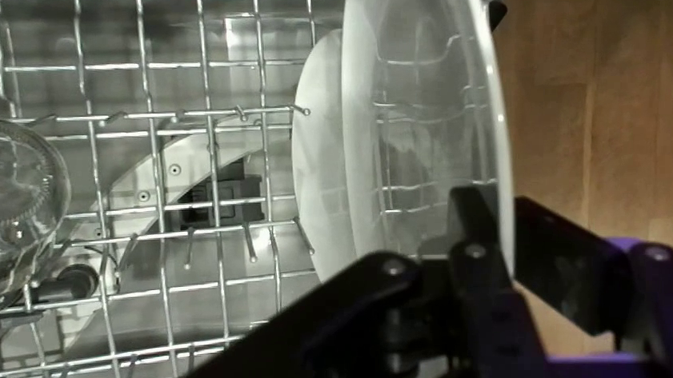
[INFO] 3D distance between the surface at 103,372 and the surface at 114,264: 8.3 centimeters
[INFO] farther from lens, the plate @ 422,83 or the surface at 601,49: The surface at 601,49
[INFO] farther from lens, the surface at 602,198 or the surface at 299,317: The surface at 602,198
